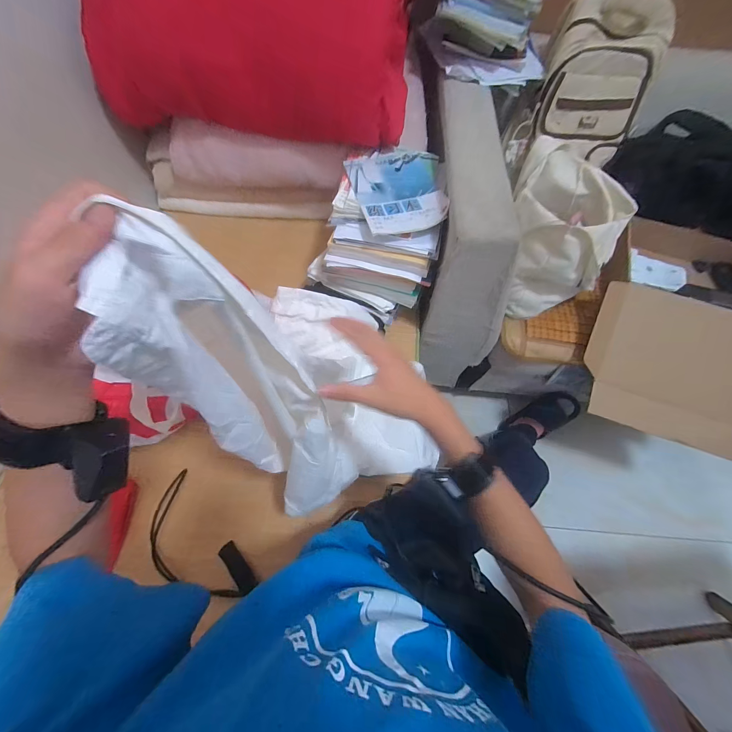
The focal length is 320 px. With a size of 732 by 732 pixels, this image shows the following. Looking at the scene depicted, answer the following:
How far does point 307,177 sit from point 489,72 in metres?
0.51

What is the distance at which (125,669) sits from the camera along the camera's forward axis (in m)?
0.21

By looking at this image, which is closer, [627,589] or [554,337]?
[554,337]

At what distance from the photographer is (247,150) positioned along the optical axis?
2.612 feet

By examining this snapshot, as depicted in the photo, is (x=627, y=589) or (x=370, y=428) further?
(x=627, y=589)

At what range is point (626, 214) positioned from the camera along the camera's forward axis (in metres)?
0.72

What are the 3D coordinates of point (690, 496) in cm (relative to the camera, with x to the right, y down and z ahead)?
(104.3, 41.9, 101.5)

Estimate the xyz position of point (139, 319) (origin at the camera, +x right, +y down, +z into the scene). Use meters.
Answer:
(-0.146, -0.030, 0.203)

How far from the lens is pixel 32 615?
0.700ft

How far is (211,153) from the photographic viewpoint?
0.80m

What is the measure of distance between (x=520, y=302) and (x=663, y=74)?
99.8 centimetres

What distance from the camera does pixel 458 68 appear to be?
2.513ft

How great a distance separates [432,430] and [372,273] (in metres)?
0.45

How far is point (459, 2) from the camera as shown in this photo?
0.71 metres

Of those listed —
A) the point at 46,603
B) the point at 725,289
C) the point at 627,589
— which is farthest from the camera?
the point at 627,589

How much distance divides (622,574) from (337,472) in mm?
1193

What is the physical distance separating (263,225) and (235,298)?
739 millimetres

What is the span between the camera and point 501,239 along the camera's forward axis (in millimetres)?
531

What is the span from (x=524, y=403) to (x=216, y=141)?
3.878 ft

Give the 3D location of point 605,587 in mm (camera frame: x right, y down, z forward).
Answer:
(844, 780, 1113)

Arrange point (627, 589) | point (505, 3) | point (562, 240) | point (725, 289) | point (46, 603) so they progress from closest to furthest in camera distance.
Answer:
point (46, 603) < point (562, 240) < point (505, 3) < point (725, 289) < point (627, 589)

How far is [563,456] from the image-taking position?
4.112ft

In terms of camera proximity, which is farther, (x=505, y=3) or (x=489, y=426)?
(x=489, y=426)
